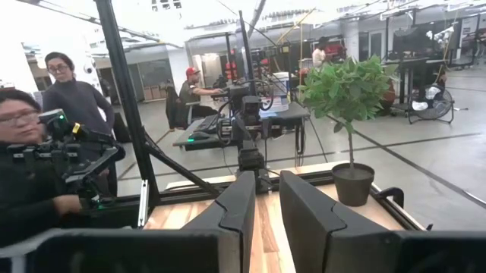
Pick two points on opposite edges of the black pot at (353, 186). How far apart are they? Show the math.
True span ≈ 9.3 cm
Opposite edges: (336, 184), (370, 184)
Apparent span = 370 - 336 = 34 px
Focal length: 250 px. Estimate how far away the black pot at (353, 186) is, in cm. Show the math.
Depth = focal length * true span / apparent span = 250 * 9.3 / 34 = 68.4 cm
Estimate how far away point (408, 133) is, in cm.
344.5
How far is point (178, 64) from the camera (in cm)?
428.5
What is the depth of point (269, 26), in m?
4.032
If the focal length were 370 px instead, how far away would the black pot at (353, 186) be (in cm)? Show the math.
Depth = focal length * true span / apparent span = 370 * 9.3 / 34 = 101.2 cm
